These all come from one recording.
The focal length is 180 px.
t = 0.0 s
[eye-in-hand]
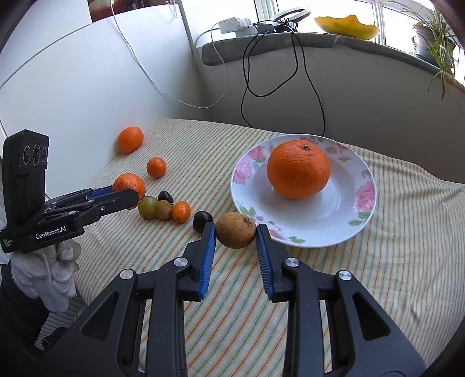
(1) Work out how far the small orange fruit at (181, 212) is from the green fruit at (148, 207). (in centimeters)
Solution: roughly 5 centimeters
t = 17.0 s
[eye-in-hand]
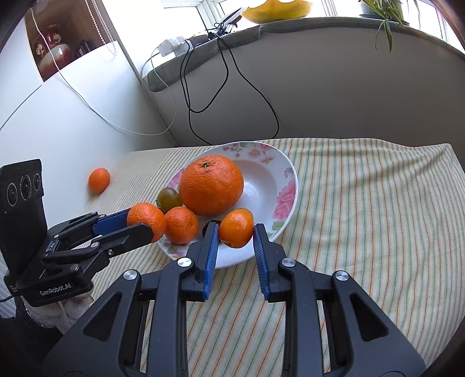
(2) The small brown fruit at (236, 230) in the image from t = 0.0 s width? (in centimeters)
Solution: roughly 3 centimeters
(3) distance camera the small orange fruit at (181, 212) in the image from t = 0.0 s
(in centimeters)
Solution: roughly 22 centimeters
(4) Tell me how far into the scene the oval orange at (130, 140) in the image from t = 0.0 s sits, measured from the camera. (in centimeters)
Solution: roughly 39 centimeters
